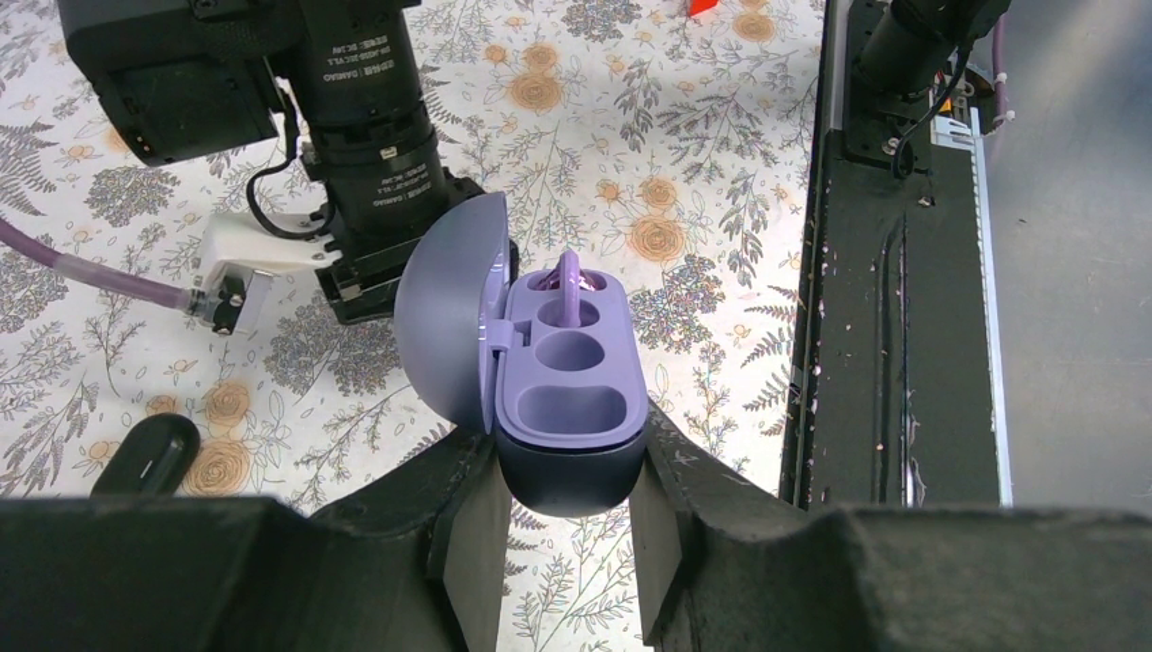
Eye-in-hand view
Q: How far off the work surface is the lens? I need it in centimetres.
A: roughly 36.0 cm
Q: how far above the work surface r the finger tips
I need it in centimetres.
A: roughly 21.7 cm
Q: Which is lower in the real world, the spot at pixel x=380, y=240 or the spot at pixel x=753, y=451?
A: the spot at pixel x=753, y=451
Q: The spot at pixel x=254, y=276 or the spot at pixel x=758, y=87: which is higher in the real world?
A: the spot at pixel x=254, y=276
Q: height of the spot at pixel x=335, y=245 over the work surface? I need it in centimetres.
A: roughly 11.0 cm
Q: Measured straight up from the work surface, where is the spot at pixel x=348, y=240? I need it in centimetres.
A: roughly 11.2 cm
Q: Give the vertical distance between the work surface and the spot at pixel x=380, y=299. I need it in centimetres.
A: roughly 9.5 cm
